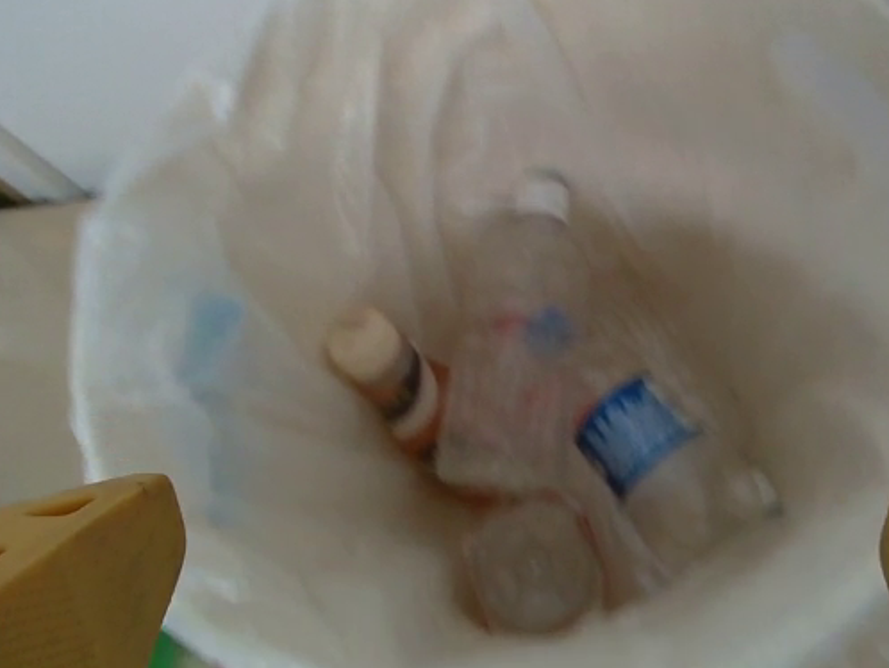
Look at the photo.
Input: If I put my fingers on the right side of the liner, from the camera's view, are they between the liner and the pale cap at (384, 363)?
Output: no
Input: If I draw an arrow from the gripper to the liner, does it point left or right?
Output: right
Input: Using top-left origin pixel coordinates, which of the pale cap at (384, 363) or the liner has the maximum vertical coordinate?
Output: the pale cap
